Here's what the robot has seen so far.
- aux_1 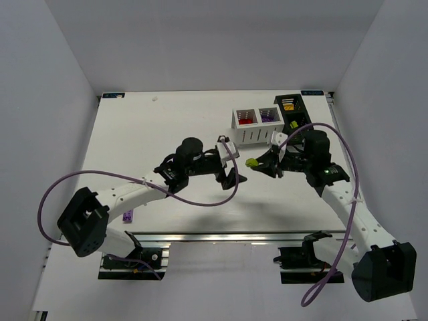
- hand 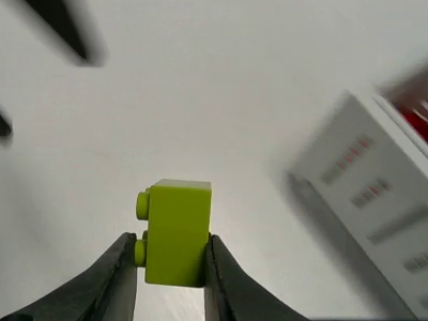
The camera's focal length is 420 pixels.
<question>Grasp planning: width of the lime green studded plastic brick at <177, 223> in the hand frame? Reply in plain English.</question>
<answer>Close to 2.1 centimeters.</answer>
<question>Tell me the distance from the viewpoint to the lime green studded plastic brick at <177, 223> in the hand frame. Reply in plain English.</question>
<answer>13.9 centimeters from the camera.</answer>
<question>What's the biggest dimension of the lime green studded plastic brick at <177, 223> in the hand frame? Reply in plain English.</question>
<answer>That's around 3.6 centimeters.</answer>
